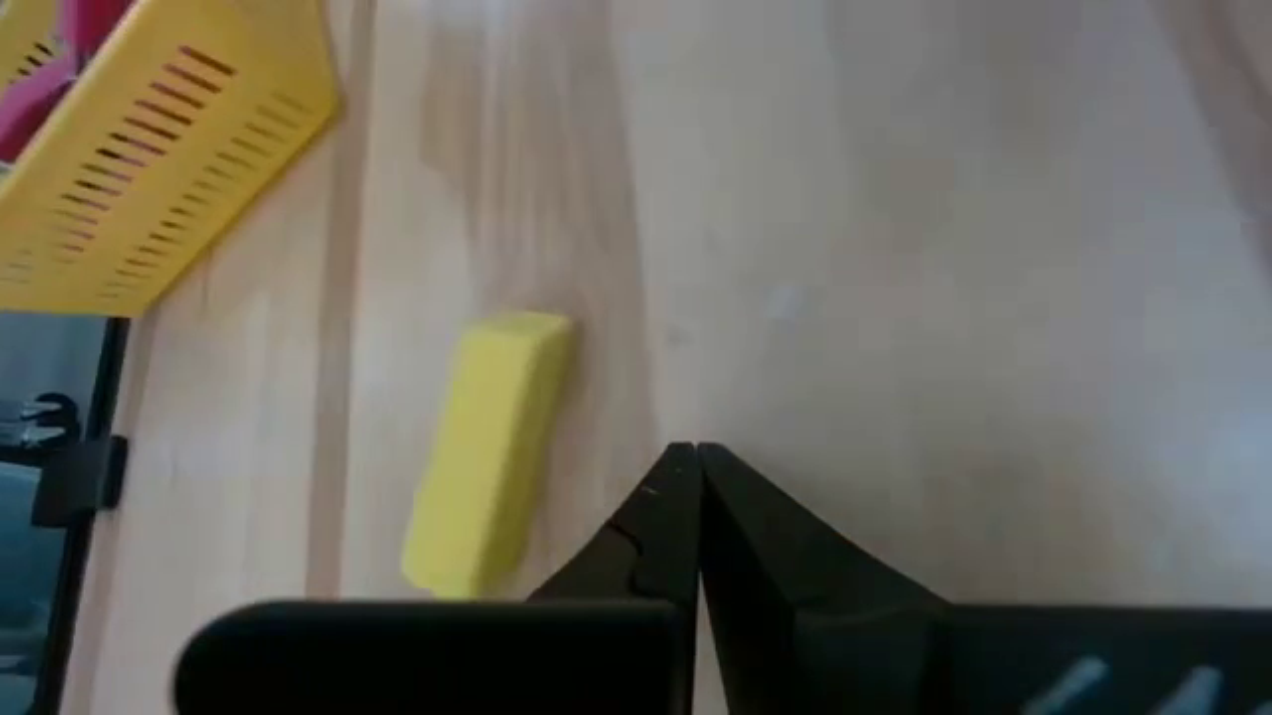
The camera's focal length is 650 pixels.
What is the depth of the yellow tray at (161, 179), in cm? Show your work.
Actual size ≈ 6.5 cm
Edges: (80, 77), (228, 221)
Size in the image = √((228 - 80)² + (221 - 77)²) = 206 px
Distance from the camera = focal length × actual size / size in the image = 650 × 6.5 / 206 = 20.5 cm
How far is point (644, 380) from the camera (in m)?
0.122
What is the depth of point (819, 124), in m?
0.112
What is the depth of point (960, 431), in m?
0.090
